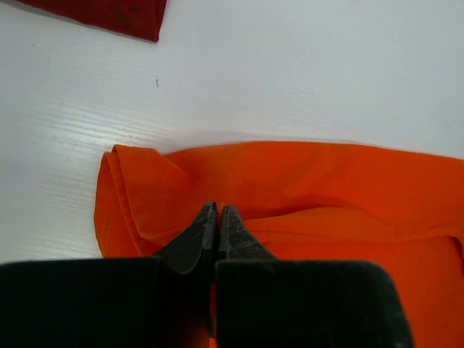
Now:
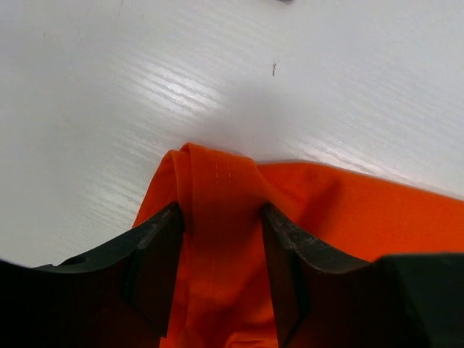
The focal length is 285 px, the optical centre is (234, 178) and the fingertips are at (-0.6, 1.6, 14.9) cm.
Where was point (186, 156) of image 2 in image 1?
[115, 155]
